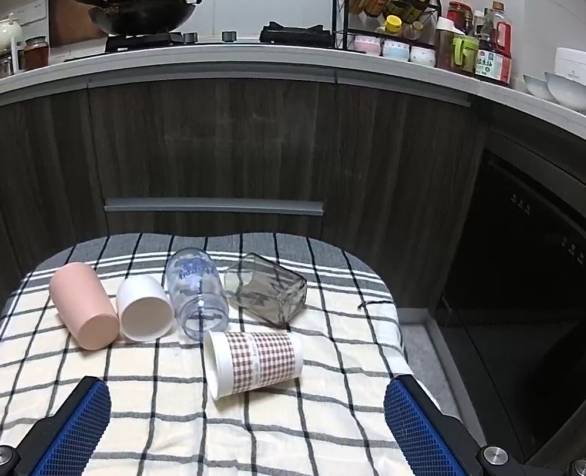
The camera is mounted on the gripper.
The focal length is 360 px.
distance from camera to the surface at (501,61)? Roughly 77.0 centimetres.
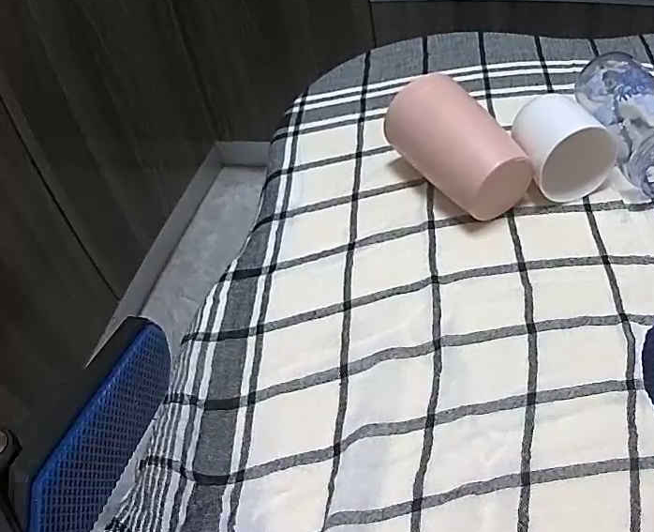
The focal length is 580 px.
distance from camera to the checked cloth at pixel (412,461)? Roughly 30.4 centimetres.
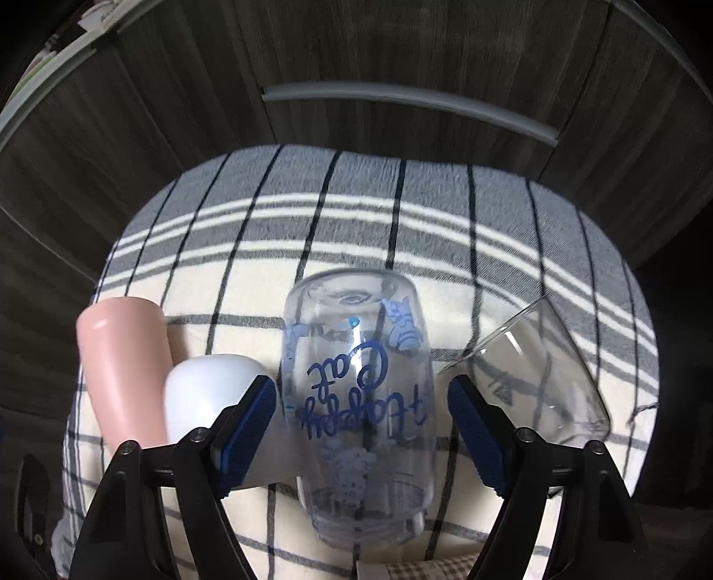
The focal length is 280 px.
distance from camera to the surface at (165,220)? Roughly 22.1 centimetres.
